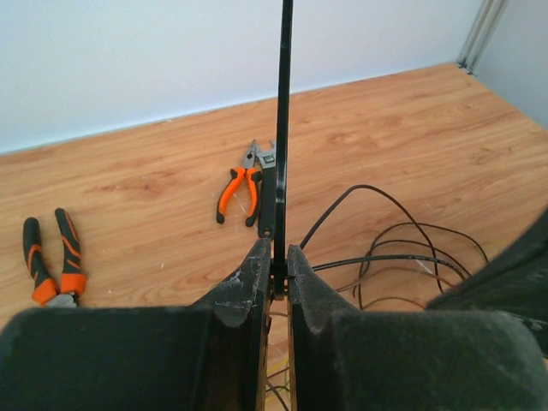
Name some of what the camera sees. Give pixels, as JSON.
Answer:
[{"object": "zip tie", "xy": [282, 128]}]

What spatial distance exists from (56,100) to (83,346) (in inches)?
24.55

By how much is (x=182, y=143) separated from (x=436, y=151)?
420mm

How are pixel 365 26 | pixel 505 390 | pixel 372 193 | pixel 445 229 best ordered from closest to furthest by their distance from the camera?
pixel 505 390
pixel 445 229
pixel 372 193
pixel 365 26

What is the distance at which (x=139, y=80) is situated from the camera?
54.7cm

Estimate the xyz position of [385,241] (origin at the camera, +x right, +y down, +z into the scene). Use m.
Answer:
(0.139, 0.042, 0.435)

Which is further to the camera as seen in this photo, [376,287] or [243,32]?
[243,32]

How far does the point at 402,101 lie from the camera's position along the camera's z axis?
641 mm

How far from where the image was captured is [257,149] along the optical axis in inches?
20.86

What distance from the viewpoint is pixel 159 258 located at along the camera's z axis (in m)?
0.416

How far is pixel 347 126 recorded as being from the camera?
58.9 centimetres

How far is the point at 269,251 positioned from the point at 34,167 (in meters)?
0.548

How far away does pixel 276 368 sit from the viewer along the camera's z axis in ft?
0.371

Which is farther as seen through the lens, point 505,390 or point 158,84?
point 158,84

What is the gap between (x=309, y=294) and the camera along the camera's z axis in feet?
0.289

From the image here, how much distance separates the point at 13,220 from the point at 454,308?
534mm

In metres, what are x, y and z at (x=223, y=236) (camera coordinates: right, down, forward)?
(-0.072, 0.037, 0.438)

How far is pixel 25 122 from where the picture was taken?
0.532m
